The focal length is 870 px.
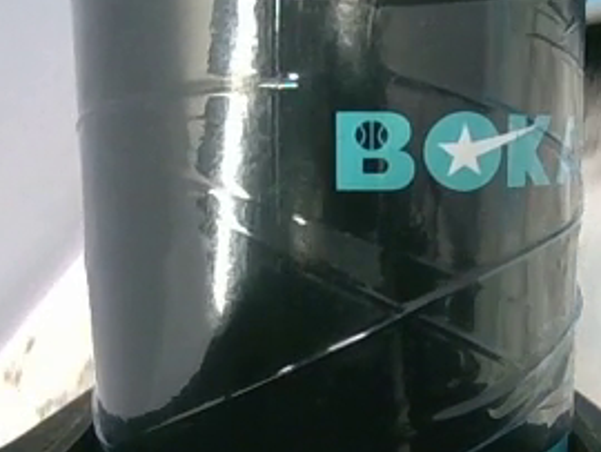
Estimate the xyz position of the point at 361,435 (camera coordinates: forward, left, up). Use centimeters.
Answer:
(8.8, -0.6, -2.2)

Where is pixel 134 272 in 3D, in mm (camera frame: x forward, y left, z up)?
(96, 18, -5)

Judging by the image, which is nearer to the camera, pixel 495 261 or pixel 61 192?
pixel 495 261

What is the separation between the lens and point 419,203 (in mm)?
89

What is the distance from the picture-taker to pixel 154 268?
0.094 m

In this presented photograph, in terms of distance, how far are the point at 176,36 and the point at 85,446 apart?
5.2cm

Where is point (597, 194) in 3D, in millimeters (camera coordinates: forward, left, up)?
(204, -71, 7)

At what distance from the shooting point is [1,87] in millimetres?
246

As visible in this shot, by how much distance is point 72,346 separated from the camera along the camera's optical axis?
1.017 feet

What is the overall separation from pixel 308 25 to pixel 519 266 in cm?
3.4

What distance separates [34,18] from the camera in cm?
23.2

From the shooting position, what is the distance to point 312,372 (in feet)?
0.290

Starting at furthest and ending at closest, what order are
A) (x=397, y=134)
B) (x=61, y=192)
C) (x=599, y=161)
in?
(x=61, y=192) > (x=599, y=161) > (x=397, y=134)

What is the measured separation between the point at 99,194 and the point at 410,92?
0.121 ft

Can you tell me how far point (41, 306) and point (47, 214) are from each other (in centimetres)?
4.5

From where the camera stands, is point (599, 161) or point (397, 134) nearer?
point (397, 134)

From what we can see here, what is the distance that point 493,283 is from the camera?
0.302 ft

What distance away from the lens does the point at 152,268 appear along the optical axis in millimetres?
94

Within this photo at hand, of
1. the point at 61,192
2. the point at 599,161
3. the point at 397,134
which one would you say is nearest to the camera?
the point at 397,134

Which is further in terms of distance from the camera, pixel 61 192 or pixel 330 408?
pixel 61 192

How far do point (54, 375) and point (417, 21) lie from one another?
0.841ft

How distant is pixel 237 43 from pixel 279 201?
1.6 cm

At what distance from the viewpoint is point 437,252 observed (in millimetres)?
89
